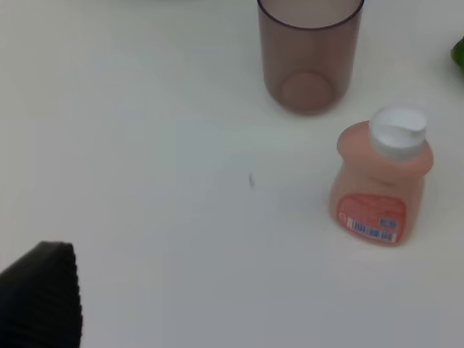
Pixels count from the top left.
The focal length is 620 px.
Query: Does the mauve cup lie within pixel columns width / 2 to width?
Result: yes
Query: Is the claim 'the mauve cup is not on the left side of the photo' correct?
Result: yes
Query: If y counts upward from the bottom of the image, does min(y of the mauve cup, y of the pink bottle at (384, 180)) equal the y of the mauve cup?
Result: no
